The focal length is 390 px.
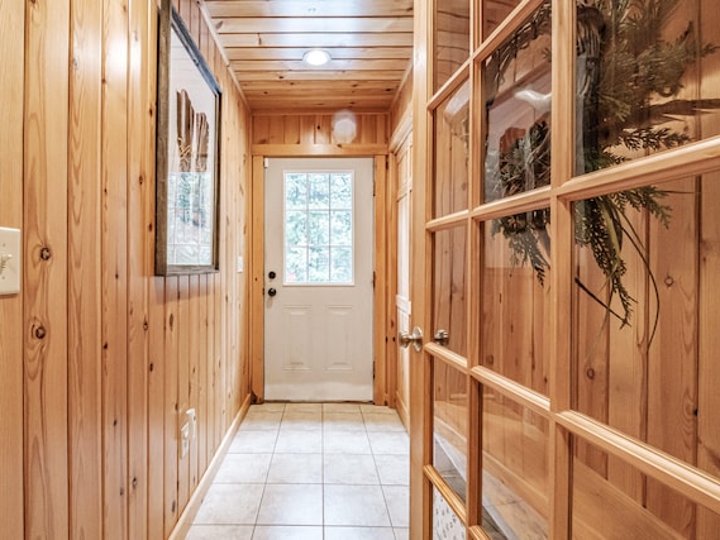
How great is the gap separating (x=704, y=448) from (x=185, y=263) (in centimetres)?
152

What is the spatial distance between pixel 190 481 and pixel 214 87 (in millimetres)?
1873

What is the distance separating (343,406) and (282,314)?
866mm

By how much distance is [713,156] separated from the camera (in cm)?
39

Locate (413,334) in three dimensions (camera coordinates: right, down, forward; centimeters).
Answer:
(14, 18, 107)

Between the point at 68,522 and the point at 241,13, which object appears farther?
the point at 241,13

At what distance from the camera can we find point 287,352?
10.0 feet

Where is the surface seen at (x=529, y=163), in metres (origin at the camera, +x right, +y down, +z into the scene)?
(0.29, -0.18, 0.68)

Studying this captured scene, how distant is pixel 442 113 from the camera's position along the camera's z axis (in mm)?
987

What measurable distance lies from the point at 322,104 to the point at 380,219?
99cm

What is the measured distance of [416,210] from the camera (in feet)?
3.61

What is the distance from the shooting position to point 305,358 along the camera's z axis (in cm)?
307

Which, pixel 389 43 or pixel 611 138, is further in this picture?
pixel 389 43

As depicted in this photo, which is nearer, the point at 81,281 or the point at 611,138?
the point at 611,138

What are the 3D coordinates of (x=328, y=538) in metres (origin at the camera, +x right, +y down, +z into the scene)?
(-0.13, 1.09, 1.57)

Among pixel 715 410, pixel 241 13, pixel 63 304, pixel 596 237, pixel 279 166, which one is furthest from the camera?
pixel 279 166

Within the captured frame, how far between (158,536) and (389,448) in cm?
137

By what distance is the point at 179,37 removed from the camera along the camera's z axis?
143 cm

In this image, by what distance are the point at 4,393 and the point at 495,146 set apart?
1017 mm

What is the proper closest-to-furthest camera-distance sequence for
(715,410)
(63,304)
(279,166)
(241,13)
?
(715,410) < (63,304) < (241,13) < (279,166)

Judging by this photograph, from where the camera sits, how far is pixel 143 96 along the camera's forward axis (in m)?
1.20

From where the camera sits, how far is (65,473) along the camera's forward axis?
82 centimetres

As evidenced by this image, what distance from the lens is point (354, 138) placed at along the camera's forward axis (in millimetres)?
3043
